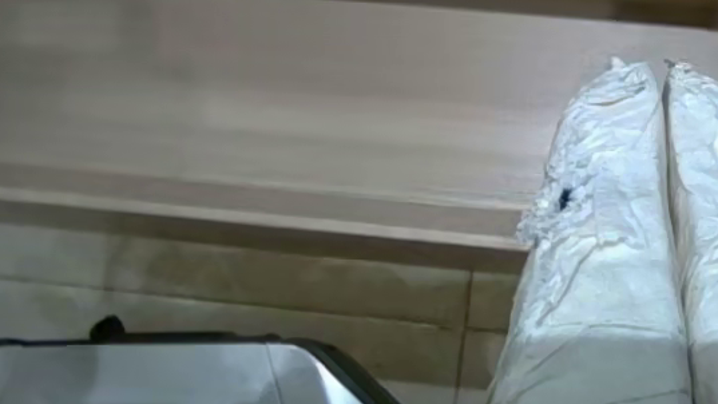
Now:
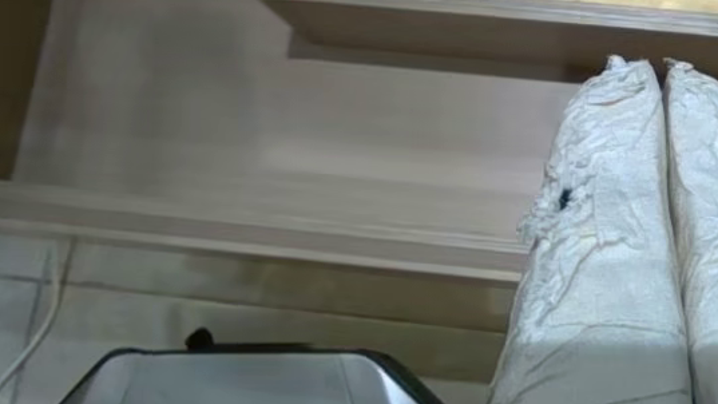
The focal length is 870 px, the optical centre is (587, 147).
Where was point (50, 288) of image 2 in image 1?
out of view
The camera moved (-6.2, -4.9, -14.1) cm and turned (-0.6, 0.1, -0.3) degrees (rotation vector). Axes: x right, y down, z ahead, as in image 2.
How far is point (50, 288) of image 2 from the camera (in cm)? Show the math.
Same point in image 1: out of view, so can't triangulate
Depth by eye: about 97.5 cm
